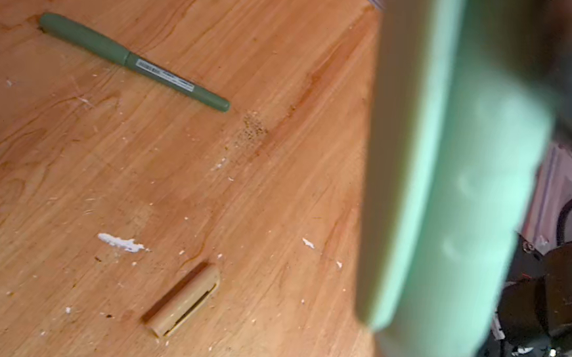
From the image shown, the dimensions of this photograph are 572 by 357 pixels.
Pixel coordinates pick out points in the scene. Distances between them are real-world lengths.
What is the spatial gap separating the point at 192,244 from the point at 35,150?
0.116 meters

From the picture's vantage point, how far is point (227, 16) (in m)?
0.450

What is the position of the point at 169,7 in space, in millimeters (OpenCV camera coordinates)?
(-95, -139, 430)

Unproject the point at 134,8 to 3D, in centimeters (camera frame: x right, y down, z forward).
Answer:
(-12.0, -13.2, 41.7)

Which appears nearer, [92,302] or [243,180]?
[92,302]

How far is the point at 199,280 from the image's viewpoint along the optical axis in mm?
339

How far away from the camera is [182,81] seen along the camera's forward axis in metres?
0.396

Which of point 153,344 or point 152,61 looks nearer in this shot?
point 153,344

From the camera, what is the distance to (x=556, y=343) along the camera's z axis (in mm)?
331

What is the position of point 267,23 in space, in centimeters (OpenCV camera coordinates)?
(-1.3, -14.3, 46.4)

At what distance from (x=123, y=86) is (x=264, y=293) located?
0.187 meters

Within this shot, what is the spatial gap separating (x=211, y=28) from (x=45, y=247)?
22.1 centimetres

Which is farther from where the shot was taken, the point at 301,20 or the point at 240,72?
the point at 301,20

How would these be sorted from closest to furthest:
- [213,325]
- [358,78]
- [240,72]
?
[213,325], [240,72], [358,78]

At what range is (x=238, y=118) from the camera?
41.3cm

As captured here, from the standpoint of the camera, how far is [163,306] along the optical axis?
32.7 cm

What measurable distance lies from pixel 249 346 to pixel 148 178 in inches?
5.53

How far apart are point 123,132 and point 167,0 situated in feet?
0.429

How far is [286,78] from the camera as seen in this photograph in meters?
0.448

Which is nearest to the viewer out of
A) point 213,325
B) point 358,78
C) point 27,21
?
point 213,325

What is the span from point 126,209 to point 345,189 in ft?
0.605

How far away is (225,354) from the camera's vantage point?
33.4 centimetres

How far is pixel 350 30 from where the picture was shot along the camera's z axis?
1.659 feet
